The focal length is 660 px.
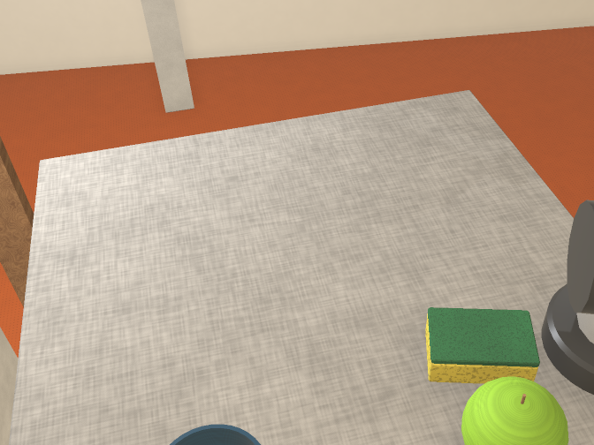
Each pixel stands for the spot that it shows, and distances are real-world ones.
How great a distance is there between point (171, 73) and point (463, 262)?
200.8cm

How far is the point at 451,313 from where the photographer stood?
2.013 ft

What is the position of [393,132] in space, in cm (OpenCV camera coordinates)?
(13.2, -12.3, 89.8)

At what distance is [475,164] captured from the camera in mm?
836

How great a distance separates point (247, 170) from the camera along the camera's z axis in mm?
852

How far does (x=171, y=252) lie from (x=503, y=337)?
0.371 metres

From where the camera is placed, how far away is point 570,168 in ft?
7.302

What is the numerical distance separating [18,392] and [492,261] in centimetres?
49.0

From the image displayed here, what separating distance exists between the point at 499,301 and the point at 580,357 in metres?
0.112

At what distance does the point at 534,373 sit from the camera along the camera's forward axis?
0.576 meters

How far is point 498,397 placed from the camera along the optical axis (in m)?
0.501

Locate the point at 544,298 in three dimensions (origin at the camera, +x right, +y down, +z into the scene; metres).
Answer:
(0.254, 0.078, 0.665)

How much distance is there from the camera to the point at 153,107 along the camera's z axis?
265.4 cm

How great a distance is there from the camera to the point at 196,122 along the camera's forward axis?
100.68 inches

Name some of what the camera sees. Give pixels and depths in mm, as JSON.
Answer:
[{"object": "sponge", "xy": [480, 345], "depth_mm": 585}]
